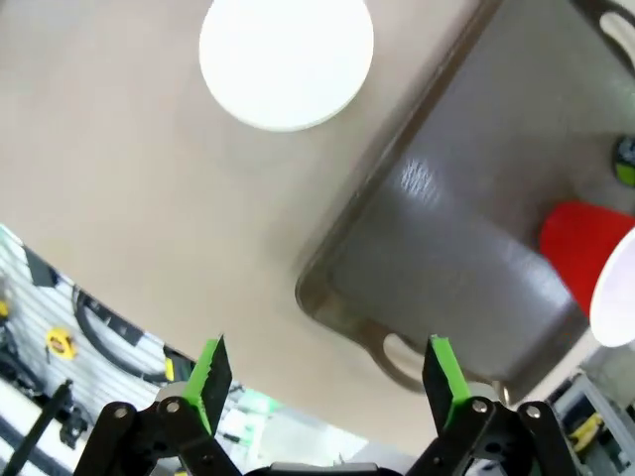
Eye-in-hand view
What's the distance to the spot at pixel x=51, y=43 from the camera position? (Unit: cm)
24 cm
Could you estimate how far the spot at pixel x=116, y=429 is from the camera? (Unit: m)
0.08 m
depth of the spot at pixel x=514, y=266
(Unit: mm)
295 mm
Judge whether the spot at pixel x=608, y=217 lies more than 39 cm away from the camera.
no
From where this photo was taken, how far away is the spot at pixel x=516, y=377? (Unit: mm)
341 mm
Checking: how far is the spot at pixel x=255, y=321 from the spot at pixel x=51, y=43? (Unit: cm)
35 cm
